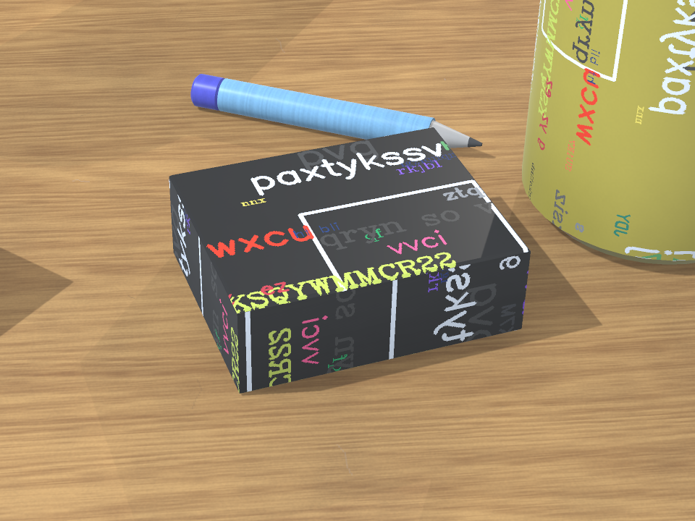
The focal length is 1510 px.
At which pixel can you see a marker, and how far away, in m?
[314, 111], 0.514 m

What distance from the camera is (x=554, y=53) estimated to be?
0.442m

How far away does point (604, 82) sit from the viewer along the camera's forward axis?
16.89 inches

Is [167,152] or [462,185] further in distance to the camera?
[167,152]

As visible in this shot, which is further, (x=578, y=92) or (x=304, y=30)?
(x=304, y=30)

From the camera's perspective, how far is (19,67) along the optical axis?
55.2 centimetres

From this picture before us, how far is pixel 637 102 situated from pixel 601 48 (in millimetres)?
19

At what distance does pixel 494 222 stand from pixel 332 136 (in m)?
0.107

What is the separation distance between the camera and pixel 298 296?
1.311ft

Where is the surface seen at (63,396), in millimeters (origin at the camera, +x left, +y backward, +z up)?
(77, -410, -37)

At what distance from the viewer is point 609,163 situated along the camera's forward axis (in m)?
0.442

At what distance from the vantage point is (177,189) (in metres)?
0.439

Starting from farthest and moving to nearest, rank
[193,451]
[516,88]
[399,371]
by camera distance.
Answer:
[516,88]
[399,371]
[193,451]

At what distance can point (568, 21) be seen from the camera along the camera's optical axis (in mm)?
431

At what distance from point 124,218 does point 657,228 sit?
0.165m

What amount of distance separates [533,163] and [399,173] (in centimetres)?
4.9

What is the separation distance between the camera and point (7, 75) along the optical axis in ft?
1.795

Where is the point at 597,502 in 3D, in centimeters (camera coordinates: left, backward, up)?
(-6.3, -38.2, -6.1)
